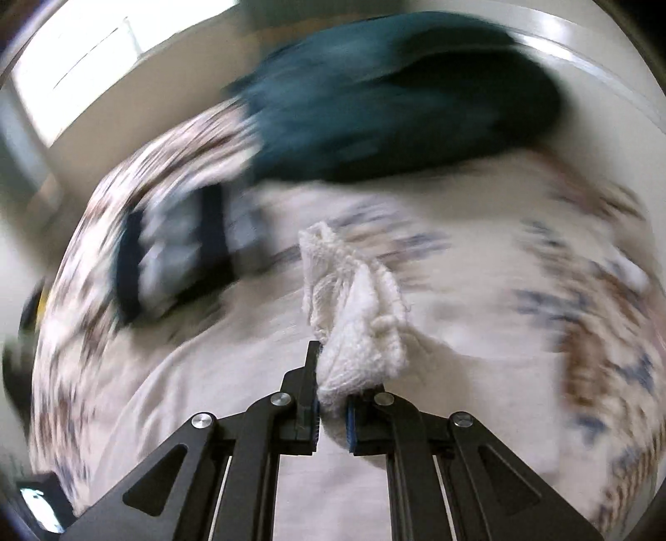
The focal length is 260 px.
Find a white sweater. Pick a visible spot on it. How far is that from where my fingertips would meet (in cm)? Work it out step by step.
Where the fingertips would meet: pixel (336, 351), depth ≈ 12.9 cm
White sweater: pixel (358, 307), depth ≈ 9.5 cm
Forward = object depth - fingertip depth = 9.5 - 12.9 = -3.4 cm
Right of the fingertips ≈ 0.8 cm
Down from the fingertips ≈ -2.6 cm
Total distance = √(forward² + right² + down²) = √((-3.4)² + 0.8² + (-2.6)²) = 4.4 cm
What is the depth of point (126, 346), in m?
0.200
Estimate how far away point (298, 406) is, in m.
0.074
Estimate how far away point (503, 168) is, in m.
0.258
